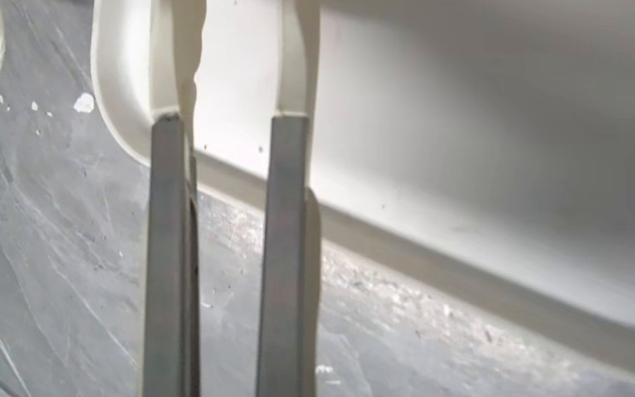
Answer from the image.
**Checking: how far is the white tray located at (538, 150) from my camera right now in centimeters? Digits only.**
14.1

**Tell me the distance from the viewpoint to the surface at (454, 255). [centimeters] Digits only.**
15.6

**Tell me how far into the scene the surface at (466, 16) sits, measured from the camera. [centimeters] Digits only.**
13.9

